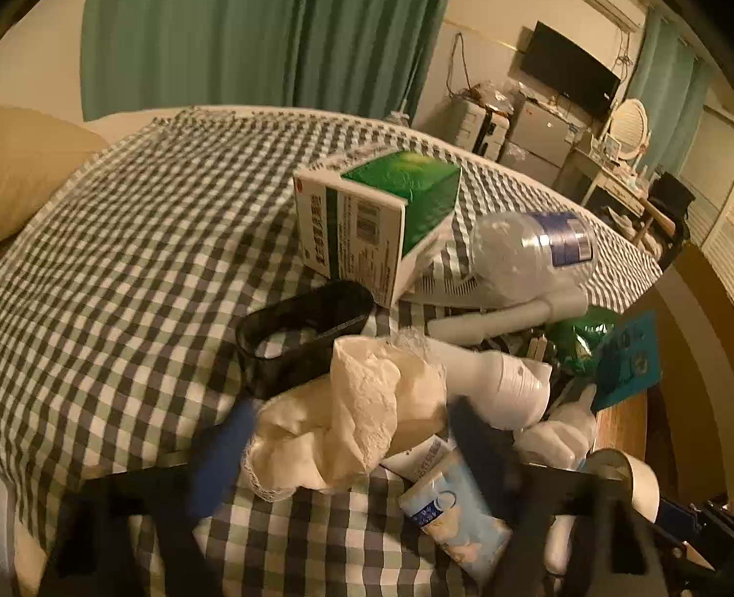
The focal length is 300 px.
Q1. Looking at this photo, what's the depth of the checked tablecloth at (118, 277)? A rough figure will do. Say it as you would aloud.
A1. One hundred seventy-one millimetres

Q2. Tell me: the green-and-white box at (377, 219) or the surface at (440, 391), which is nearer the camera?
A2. The surface at (440, 391)

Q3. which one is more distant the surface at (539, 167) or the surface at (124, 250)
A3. The surface at (539, 167)

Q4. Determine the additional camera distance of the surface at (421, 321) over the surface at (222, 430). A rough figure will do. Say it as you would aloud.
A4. One hundred thirty-two millimetres

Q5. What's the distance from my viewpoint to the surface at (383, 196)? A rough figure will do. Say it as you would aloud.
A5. One hundred forty-nine millimetres

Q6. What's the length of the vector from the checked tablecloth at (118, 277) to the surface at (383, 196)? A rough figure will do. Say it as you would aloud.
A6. Two hundred one millimetres

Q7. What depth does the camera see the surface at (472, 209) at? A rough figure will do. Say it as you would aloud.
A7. Three hundred thirty-four millimetres

